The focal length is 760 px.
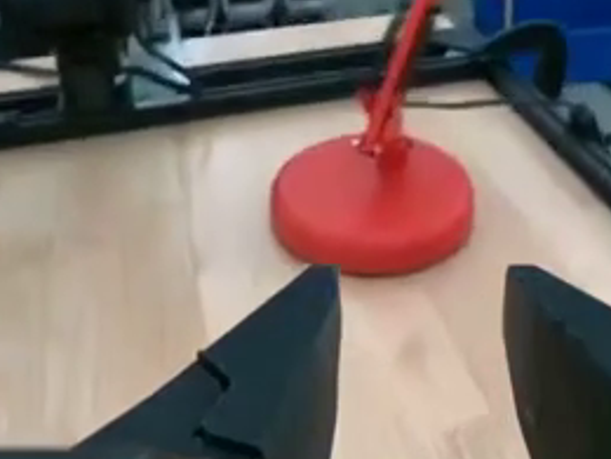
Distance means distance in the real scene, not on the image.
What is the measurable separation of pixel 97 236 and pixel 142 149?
0.381 feet

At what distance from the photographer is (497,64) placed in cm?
70.1

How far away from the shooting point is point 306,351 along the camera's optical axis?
78 millimetres

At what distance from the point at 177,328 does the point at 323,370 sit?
1.300 feet

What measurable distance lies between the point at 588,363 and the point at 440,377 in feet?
1.195

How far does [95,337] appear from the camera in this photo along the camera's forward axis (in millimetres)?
470

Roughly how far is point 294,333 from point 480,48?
0.667m

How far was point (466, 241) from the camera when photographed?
1.698 feet

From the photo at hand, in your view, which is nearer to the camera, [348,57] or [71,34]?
[71,34]

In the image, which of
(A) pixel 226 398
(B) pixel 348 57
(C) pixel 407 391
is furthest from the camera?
(B) pixel 348 57

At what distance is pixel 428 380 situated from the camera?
43.0 cm

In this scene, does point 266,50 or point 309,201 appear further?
point 266,50

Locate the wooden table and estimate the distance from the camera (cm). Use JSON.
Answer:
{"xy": [62, 290], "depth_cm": 50.7}

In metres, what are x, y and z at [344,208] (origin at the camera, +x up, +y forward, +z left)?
(0.015, 0.517, -0.027)

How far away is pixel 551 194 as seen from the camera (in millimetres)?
559

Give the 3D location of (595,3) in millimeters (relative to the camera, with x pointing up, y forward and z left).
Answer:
(766, 2483, -989)

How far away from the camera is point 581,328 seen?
83 millimetres

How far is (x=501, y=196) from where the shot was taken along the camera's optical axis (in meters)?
0.560
